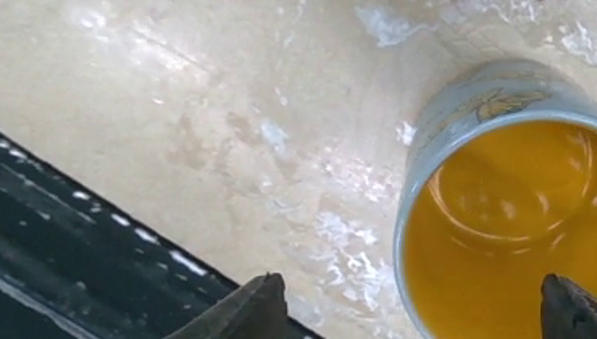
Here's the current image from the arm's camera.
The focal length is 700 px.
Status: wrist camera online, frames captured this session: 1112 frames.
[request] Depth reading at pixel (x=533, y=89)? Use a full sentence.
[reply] As far as I can tell, pixel (x=533, y=89) is 8.4 inches from the camera.
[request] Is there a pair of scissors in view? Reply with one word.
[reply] No
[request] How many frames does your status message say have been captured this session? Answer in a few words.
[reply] 1112 frames
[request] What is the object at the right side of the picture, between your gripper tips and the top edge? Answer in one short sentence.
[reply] It is a cup with a pale blue-grey outside and a yellow-orange inside.
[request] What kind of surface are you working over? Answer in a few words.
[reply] A worn, mottled beige tabletop
